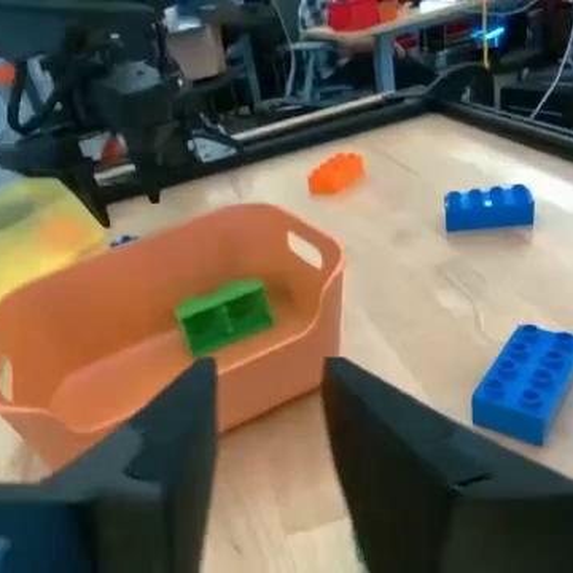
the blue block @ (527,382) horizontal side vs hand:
Right.
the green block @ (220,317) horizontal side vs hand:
Left.
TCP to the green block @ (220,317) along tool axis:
0.227 m.
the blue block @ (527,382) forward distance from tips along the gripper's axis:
0.120 m.
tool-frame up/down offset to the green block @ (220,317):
Down 0.087 m.
